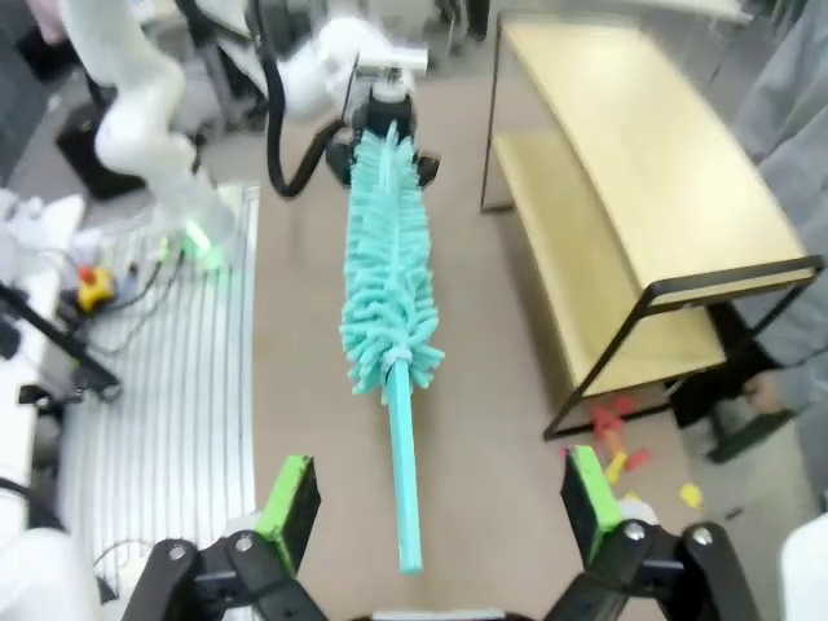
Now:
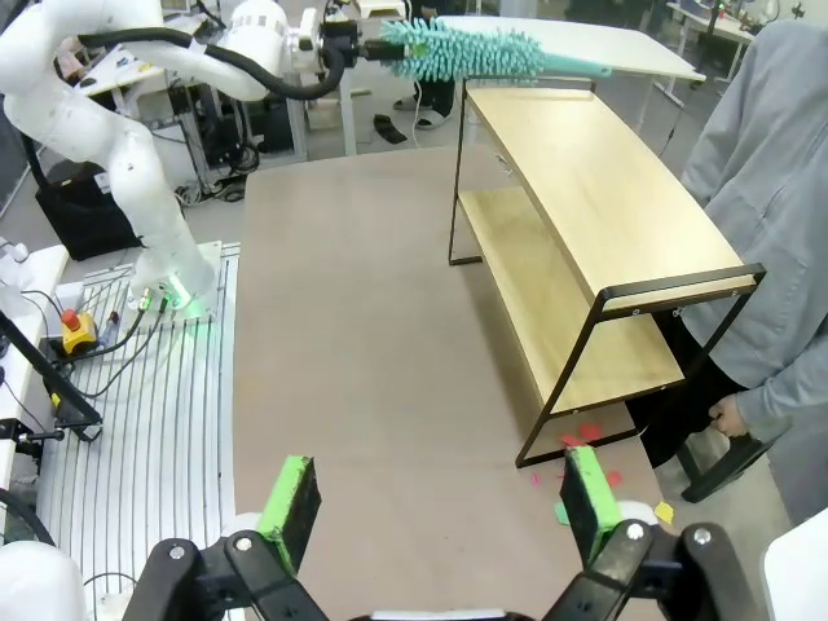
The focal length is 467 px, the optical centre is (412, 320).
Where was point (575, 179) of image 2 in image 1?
[622, 140]
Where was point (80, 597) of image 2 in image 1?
[98, 579]
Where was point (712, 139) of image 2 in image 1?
[768, 92]
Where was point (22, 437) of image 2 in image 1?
[43, 402]
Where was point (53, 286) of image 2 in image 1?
[70, 239]
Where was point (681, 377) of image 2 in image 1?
[722, 359]
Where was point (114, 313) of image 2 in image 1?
[133, 264]
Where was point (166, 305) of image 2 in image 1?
[184, 256]
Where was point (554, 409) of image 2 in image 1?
[586, 392]
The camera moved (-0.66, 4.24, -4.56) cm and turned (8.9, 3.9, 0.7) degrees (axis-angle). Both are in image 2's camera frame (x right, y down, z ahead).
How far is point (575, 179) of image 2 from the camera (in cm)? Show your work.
Match in image 1: (622, 140)
Lens distortion: too large to triangulate
Estimated depth: about 46.0 cm
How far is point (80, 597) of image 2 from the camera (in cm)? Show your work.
Match in image 1: (98, 579)
Lens distortion: too large to triangulate
Estimated depth: about 33.6 cm
